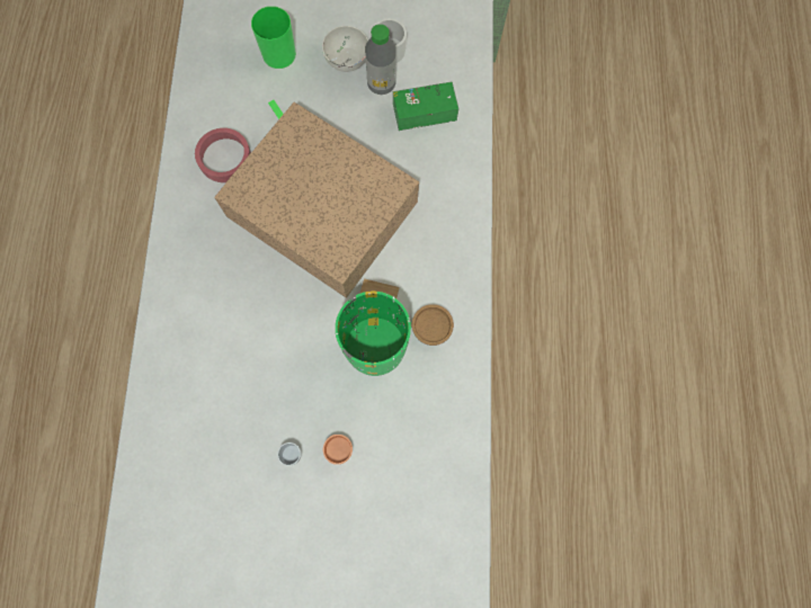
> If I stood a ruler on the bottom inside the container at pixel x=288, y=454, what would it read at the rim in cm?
Approximately 2.8 cm.
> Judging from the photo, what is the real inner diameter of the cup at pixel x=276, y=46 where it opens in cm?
Approximately 6.5 cm.
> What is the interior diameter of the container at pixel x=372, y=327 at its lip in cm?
Approximately 10.2 cm.
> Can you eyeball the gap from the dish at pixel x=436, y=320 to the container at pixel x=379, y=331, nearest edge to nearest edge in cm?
Approximately 1.5 cm.
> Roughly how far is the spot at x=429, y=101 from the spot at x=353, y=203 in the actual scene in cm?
Approximately 24.8 cm.
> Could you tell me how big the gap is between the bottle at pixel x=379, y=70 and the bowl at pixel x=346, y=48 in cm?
Approximately 1.0 cm.
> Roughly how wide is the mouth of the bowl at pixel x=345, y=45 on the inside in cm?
Approximately 8.0 cm.
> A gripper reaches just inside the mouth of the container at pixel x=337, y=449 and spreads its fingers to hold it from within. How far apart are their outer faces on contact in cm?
Approximately 4.1 cm.
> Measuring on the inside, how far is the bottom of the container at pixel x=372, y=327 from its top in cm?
Approximately 13.1 cm.
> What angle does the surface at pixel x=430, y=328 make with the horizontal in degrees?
Approximately 0 deg.
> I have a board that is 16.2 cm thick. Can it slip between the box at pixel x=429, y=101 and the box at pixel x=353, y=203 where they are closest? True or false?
False.
